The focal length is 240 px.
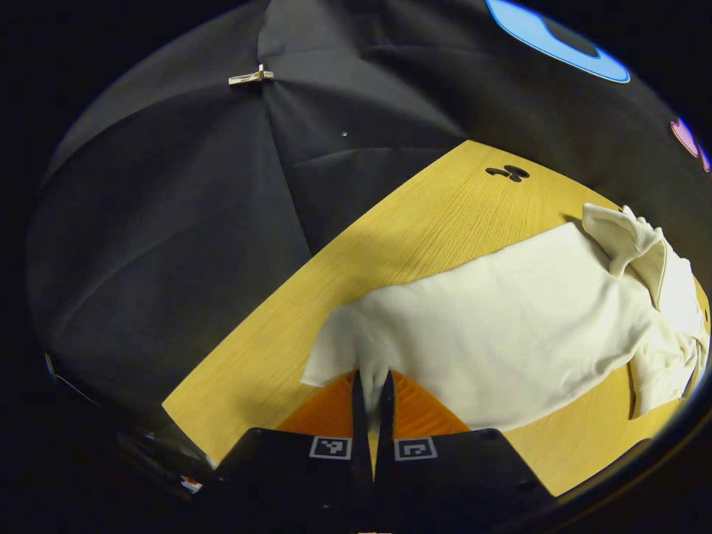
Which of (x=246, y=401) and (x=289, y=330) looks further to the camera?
(x=289, y=330)

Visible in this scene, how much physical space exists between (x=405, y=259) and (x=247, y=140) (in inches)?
16.77

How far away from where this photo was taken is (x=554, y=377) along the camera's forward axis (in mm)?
117

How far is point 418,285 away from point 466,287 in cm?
4.3

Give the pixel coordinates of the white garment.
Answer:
(510,326)

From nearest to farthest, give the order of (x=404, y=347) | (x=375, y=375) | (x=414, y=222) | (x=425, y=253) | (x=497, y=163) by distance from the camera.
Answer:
(x=375, y=375), (x=404, y=347), (x=425, y=253), (x=414, y=222), (x=497, y=163)

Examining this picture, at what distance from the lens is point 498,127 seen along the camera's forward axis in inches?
14.33

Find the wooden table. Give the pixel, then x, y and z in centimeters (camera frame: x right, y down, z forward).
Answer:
(423,222), at (8.1, -6.2, 27.6)

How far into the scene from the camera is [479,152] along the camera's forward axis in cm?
40.0

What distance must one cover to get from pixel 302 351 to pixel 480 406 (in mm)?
140

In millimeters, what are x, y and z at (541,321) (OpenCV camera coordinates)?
(162, 54, 158)

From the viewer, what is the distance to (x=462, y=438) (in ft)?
0.188

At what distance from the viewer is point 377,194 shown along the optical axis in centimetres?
58.7

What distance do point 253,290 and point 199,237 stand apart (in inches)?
8.11

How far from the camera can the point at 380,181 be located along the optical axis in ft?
1.845

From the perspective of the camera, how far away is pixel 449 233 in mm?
257

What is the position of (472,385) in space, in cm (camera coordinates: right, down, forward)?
(8.0, 9.4, 13.1)

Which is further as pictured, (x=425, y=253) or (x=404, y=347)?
(x=425, y=253)

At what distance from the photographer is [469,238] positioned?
249 millimetres
